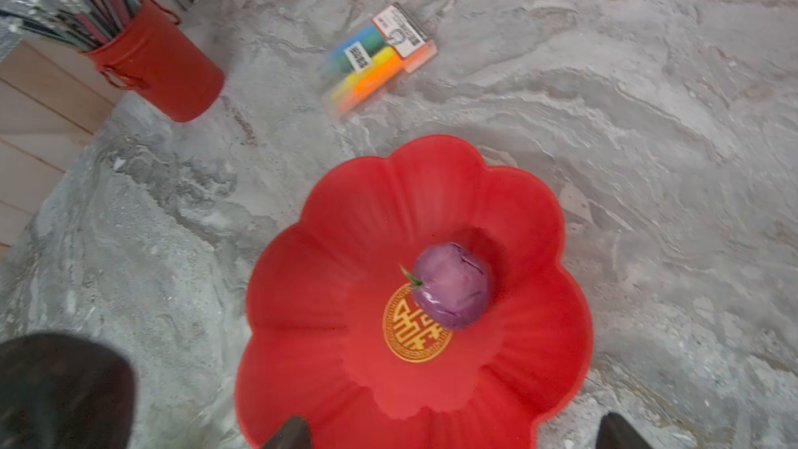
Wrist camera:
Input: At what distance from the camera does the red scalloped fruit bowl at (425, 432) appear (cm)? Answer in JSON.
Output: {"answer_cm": 27}
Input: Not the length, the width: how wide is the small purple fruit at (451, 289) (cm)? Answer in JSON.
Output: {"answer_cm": 5}
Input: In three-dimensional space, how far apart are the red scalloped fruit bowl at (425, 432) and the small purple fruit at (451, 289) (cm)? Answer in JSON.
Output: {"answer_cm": 10}
